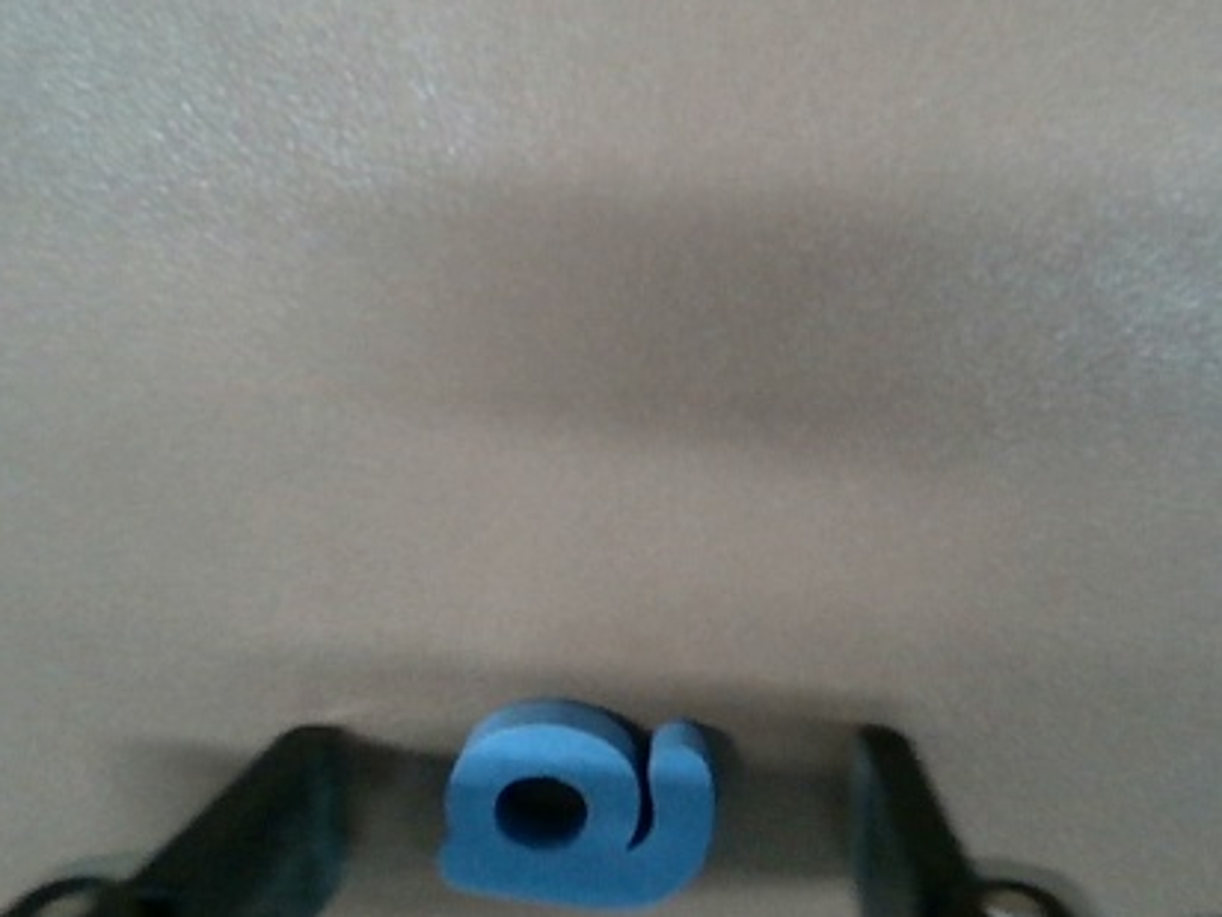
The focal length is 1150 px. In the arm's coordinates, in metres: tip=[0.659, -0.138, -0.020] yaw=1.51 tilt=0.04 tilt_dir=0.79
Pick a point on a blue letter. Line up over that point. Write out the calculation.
Blue letter: at (576, 805)
Spot straight below the gripper: (592, 803)
Gap right in the image ≈ -0.001 m
Gap up in the image ≈ 0.008 m
Image right, in the arm's axes = (cos(yaw), sin(yaw)) = (cos(1.51), sin(1.51)) = (0.061, 0.998)
Image up, in the arm's axes = (-sin(yaw), cos(yaw)) = (-0.998, 0.061)
Move = gap right · image right + gap up · image up = -0.001 · (0.061, 0.998) + 0.008 · (-0.998, 0.061) = (-0.008, -0.001) m
Target = tip + move = (0.659, -0.138) + (-0.008, -0.001) = (0.651, -0.139) m
Distance to move = √((-0.008)² + (-0.001)²) = 0.008 m
Lined up before moving (within 0.02 m)? 0.008 < 0.02, so yes
